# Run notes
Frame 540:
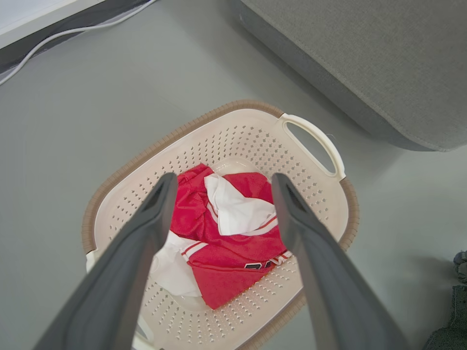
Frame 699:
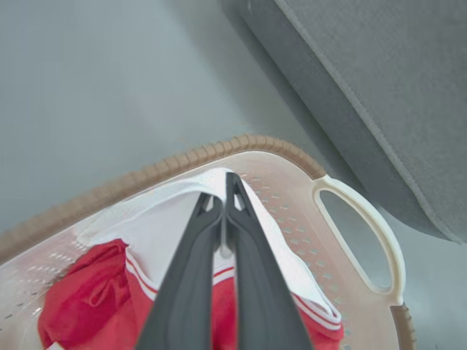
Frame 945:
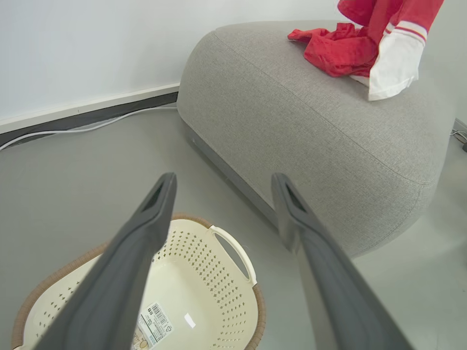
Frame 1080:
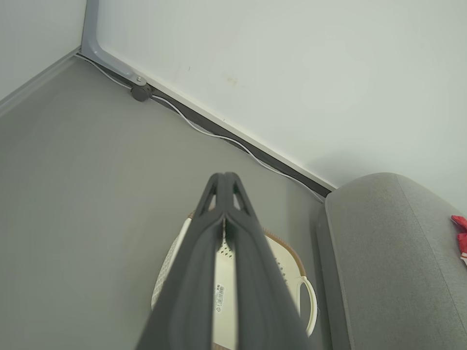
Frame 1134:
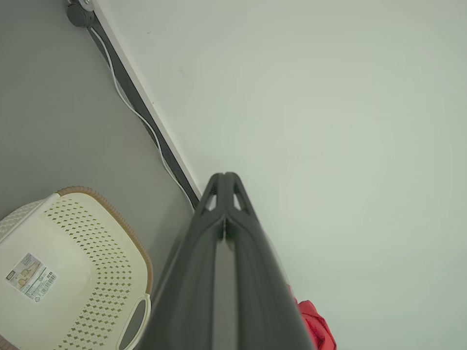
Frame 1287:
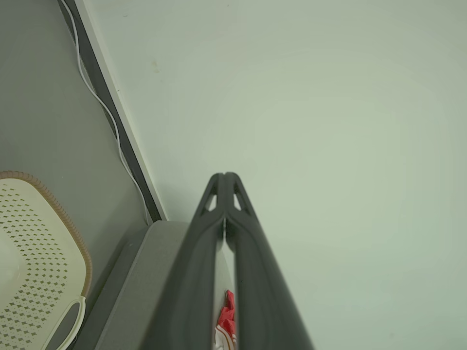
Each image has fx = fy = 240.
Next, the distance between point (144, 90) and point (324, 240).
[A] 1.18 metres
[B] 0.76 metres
B
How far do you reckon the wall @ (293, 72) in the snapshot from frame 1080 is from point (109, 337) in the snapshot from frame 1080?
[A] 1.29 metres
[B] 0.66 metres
B
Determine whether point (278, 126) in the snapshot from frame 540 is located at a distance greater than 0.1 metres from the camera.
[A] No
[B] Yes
B
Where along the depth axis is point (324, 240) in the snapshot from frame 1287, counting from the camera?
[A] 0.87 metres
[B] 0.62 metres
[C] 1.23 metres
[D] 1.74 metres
A
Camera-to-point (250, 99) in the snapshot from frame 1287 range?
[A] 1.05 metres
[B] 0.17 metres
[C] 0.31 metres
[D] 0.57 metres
D
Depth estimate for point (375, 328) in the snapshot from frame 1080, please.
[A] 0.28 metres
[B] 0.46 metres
B
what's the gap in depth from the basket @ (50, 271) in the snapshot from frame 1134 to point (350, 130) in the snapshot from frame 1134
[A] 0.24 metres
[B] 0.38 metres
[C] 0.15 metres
A
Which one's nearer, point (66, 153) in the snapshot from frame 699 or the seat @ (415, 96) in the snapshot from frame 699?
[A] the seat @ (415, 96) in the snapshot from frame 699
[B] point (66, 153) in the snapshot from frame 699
B
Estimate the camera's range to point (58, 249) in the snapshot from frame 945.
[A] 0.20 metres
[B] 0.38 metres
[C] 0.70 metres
B
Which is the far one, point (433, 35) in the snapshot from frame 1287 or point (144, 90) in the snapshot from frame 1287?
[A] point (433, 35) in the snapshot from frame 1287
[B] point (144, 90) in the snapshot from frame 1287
B
